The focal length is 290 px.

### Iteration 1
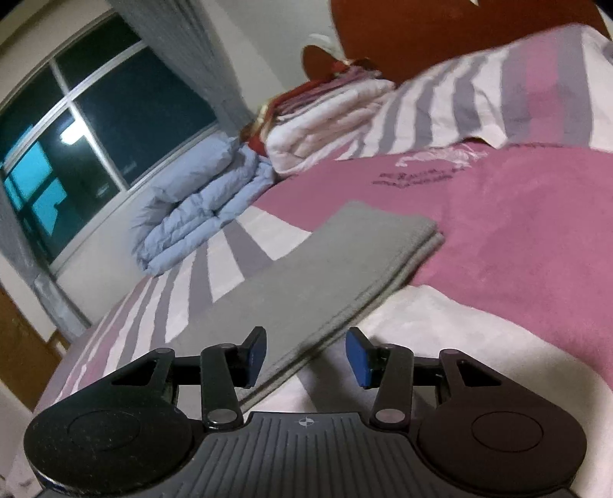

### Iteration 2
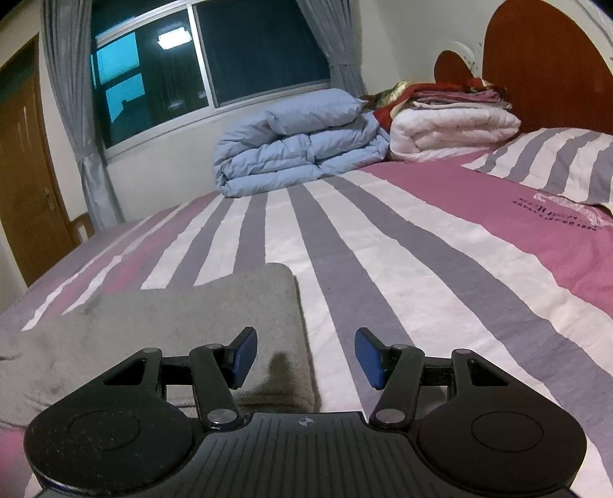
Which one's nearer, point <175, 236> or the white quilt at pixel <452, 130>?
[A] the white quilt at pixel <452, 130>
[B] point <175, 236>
[B]
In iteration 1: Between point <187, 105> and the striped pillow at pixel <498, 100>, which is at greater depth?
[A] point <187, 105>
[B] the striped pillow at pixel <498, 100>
[A]
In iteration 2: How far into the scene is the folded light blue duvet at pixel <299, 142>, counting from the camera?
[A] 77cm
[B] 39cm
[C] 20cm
[A]
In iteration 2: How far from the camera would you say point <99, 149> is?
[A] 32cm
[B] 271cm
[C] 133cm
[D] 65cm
[C]
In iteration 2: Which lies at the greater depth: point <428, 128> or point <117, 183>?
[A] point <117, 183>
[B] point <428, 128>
[A]
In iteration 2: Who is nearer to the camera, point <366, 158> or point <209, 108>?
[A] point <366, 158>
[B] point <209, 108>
[A]
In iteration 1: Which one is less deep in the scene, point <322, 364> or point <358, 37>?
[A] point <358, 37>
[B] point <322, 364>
[B]
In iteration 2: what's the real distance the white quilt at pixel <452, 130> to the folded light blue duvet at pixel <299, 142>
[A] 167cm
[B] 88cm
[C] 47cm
[C]
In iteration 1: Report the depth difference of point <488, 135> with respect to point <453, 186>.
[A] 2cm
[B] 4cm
[B]
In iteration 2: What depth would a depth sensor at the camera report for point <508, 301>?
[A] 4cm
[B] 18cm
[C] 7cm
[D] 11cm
[B]
